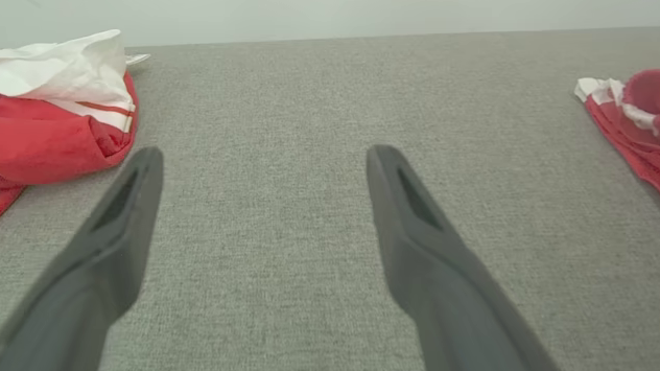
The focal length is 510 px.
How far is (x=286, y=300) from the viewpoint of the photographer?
0.754 feet

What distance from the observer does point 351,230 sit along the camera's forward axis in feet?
0.85

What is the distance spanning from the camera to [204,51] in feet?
1.47

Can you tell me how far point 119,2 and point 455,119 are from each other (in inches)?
18.34

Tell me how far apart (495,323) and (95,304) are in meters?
0.06

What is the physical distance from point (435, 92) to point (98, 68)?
23.2 cm

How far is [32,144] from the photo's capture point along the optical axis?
25.1 centimetres

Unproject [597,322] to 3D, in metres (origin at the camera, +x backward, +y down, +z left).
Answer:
(-0.232, 0.057, -0.111)

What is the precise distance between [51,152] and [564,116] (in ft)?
1.03

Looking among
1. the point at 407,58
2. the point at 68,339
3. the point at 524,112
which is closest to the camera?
the point at 68,339

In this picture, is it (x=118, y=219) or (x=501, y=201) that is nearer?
(x=118, y=219)

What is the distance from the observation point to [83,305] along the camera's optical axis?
7.0 cm

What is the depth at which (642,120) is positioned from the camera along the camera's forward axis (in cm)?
30.0

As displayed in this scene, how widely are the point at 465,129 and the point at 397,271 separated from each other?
0.25 meters

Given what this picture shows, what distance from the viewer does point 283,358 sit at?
211 mm

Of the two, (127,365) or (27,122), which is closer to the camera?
(127,365)

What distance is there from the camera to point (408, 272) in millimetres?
91

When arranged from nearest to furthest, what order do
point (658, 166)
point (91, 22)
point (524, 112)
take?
point (658, 166) < point (524, 112) < point (91, 22)

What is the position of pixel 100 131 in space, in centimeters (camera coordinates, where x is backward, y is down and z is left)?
(-27.7, -3.1, 13.3)

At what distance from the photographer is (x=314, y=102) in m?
0.36

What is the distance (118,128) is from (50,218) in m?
0.07

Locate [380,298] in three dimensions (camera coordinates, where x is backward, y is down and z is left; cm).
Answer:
(-23.3, 4.9, -2.1)

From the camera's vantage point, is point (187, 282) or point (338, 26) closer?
point (187, 282)
